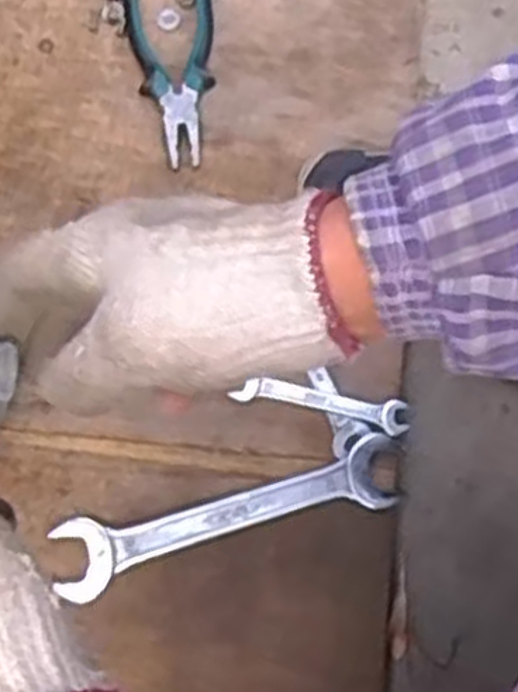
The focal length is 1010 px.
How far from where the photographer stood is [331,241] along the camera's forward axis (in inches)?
13.09

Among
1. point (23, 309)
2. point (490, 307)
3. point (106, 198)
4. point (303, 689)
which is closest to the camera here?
point (490, 307)

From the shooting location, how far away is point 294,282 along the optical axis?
33.4 cm

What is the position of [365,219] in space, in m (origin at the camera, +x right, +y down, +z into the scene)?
(0.035, -0.041, 0.329)

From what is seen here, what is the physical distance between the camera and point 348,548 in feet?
2.573

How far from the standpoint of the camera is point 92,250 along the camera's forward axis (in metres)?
0.368

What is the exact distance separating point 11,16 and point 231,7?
0.192 m

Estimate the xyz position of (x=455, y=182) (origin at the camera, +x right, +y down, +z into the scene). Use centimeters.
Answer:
(6.0, -5.0, 30.9)

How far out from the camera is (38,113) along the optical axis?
2.835 feet

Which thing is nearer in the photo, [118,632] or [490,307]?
[490,307]

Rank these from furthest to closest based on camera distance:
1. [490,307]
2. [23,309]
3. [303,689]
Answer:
[303,689], [23,309], [490,307]

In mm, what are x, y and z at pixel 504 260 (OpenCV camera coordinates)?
(75, -26, 308)

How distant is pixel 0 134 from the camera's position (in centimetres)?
86.0

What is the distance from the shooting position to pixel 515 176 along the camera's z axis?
303 mm

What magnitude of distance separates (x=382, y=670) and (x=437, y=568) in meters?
0.089

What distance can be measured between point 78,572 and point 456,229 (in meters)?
0.544

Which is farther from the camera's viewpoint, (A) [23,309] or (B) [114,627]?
(B) [114,627]

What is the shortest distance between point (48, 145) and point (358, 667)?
0.496 m

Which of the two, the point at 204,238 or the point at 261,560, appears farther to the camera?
the point at 261,560

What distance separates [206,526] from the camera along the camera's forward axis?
78.1 centimetres

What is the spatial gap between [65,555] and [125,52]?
0.425 m

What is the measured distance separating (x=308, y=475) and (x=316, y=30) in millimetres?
390

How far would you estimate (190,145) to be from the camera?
0.847 meters
